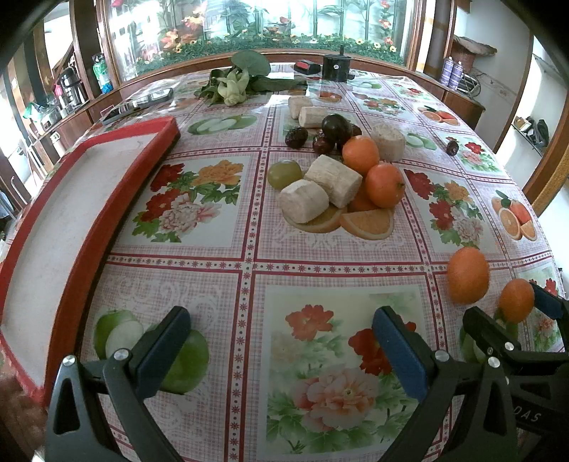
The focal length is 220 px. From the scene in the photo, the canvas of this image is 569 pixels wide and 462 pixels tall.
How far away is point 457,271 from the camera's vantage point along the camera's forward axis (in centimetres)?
10.2

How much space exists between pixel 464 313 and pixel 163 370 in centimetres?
18.0

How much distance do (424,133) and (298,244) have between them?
0.897 ft

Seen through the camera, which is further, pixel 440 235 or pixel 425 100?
pixel 425 100

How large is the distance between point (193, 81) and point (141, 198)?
41.4 centimetres

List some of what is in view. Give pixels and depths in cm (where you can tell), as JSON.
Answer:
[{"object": "black container", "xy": [336, 68], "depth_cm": 32.9}, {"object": "red-rimmed white tray", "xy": [64, 220]}, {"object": "green grape", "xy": [285, 173], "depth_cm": 14.9}, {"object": "phone", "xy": [139, 102], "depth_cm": 31.7}]

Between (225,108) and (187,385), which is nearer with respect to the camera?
(187,385)

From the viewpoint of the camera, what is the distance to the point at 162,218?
0.491 feet

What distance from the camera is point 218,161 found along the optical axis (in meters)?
0.185

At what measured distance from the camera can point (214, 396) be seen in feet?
0.287

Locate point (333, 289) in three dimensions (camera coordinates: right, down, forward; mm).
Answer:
(30, 25, 121)

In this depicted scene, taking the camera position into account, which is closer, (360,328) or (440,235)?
(360,328)

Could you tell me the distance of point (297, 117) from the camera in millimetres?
225

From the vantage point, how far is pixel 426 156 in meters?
0.200

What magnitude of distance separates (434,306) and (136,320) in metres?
0.187

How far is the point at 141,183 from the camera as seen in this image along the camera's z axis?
0.518 feet

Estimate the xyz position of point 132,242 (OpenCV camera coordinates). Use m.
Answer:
(-0.112, -0.002, 0.138)

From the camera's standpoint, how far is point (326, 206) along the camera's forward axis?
5.54 inches
